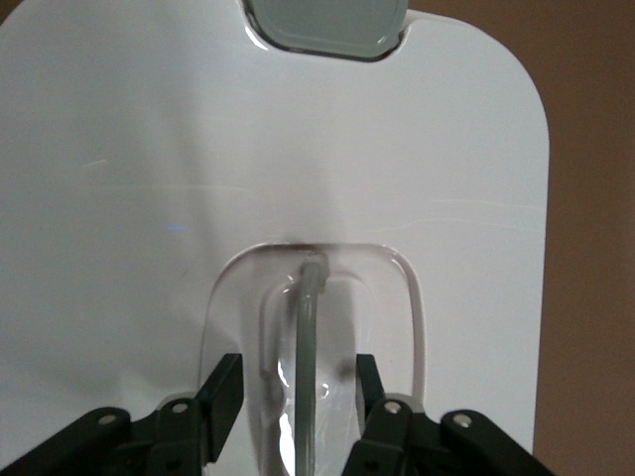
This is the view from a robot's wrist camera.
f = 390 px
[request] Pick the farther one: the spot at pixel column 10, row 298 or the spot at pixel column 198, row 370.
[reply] The spot at pixel column 198, row 370
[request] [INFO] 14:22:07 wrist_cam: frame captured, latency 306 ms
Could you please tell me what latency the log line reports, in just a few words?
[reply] 306 ms
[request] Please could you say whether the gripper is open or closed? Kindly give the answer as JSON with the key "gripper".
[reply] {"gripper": "open"}
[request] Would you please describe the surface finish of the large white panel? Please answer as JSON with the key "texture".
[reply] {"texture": "smooth and glossy"}
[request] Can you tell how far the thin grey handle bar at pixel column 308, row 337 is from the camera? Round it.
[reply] 15 centimetres
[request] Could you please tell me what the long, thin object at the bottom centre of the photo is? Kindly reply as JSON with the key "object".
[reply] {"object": "grey handle bar"}
